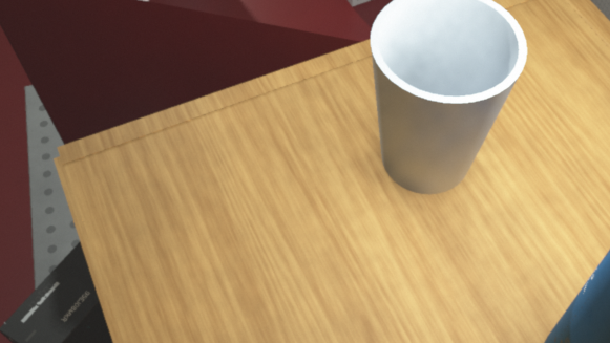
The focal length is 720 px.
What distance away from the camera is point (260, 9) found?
62.6 cm

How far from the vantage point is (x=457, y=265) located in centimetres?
33.3

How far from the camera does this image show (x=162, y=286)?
13.09 inches

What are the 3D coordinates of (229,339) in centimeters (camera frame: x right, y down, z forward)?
(-3.3, 7.4, 31.7)

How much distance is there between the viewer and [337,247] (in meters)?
0.341

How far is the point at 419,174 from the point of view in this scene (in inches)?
13.31

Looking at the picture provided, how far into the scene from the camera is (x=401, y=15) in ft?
1.037

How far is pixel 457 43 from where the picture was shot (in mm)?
332

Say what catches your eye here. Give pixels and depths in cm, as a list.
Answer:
- cup [444,63]: 34.4 cm

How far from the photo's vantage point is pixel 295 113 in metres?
0.386

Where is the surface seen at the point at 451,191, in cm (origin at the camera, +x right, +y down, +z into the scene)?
(7.4, 1.0, 35.6)
